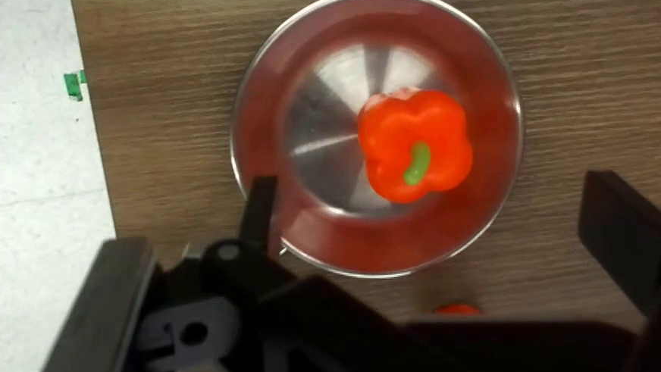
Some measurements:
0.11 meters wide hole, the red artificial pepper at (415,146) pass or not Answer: yes
